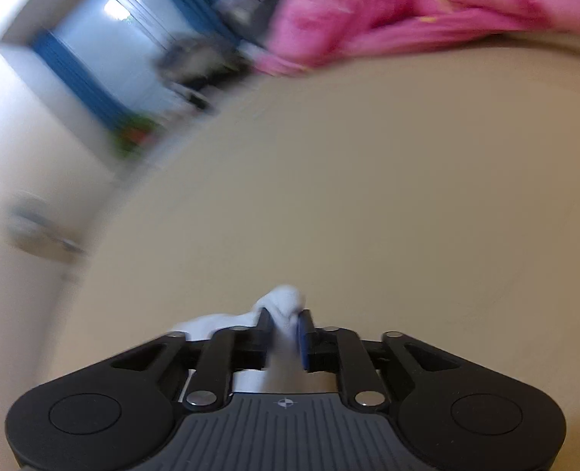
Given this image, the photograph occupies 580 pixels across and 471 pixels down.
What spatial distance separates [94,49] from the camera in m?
1.69

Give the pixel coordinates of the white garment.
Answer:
(285, 301)

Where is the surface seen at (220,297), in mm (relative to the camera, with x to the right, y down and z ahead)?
(-83, 74, 331)

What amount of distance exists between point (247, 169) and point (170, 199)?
297 millimetres

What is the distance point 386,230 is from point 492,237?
0.327ft

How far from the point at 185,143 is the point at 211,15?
1.54 meters

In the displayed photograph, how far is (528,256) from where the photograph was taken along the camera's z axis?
0.16m

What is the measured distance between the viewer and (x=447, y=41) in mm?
434

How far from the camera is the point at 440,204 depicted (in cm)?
23.8

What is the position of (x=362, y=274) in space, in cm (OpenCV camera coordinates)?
(6.3, 3.3, 24.1)

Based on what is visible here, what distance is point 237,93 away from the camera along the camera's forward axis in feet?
4.18

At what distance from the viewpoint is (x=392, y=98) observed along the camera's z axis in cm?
42.0

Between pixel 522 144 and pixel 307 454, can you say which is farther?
pixel 522 144

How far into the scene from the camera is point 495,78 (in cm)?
30.5

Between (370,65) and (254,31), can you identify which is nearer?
(370,65)

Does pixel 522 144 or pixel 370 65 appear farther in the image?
pixel 370 65

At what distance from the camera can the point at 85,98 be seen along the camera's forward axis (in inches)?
70.43

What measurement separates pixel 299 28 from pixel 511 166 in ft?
2.71
